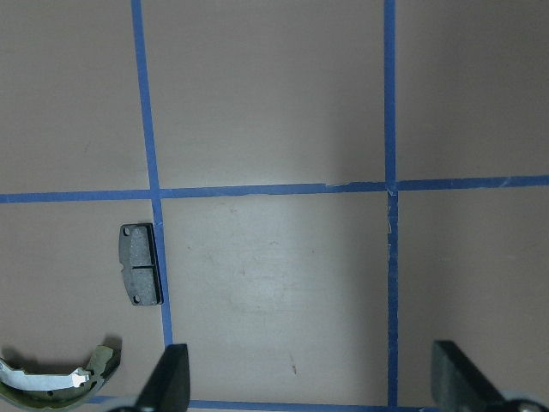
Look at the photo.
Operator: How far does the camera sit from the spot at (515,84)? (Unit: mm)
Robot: The spot at (515,84) sits about 360mm away.
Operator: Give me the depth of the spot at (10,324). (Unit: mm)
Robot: Estimated at 461mm.
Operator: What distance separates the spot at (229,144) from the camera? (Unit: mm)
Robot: I'd estimate 399mm.
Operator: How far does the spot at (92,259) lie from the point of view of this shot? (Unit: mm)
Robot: 436mm or so.
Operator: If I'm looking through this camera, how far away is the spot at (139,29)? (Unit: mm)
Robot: The camera is 391mm from the spot at (139,29).
